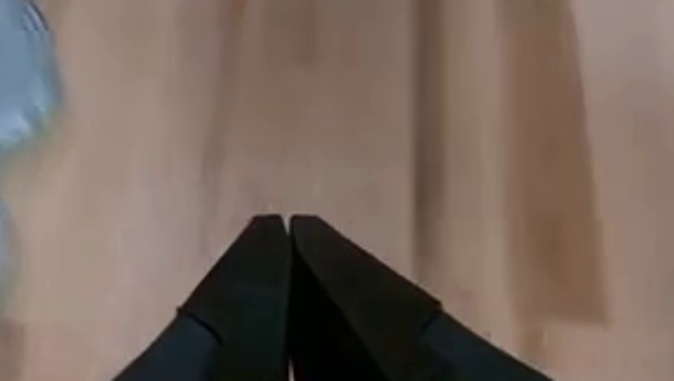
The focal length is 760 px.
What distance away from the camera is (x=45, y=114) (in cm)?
34.1

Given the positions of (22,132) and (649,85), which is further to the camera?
(649,85)

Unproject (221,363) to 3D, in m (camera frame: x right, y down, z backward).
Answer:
(-0.010, 0.015, -0.065)

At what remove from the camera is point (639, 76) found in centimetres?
41.6

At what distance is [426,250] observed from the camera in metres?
0.36

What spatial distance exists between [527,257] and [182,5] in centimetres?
21.1

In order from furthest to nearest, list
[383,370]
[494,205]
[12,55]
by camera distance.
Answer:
1. [494,205]
2. [12,55]
3. [383,370]

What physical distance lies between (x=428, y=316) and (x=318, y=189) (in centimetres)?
28.8

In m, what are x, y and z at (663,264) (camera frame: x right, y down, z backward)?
(0.148, 0.033, -0.379)

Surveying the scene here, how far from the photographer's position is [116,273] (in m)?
0.33

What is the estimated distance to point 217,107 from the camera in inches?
14.61

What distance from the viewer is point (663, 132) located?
0.41 metres

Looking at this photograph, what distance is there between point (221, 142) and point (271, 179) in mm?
30

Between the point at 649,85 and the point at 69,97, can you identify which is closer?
the point at 69,97

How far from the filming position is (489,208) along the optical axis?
37.5 cm

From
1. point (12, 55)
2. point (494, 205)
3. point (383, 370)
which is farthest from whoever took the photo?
point (494, 205)

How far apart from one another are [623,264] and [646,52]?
121 mm

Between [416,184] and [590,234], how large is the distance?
8.3cm

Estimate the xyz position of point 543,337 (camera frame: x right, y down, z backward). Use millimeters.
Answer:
(88, 63, -357)

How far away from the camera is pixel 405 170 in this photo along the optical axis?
0.38m

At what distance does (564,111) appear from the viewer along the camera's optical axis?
0.40 metres

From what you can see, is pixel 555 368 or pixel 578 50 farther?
pixel 578 50

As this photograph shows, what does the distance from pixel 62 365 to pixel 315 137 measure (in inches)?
6.17
